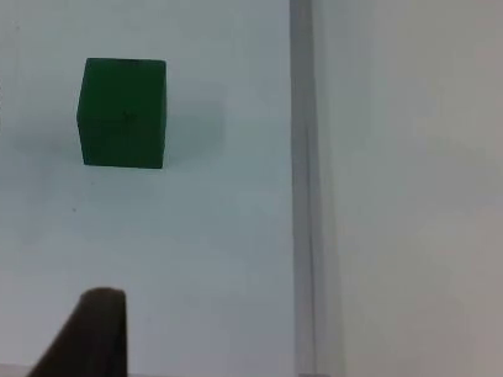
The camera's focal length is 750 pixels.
1. To drag the green cube seen at (x=123, y=91) away from the centre of the photo, which way should it be pulled, right or left?
left
2. Is the strip of image to the left of the green cube seen at (x=123, y=91) wider than the strip to its right?
no
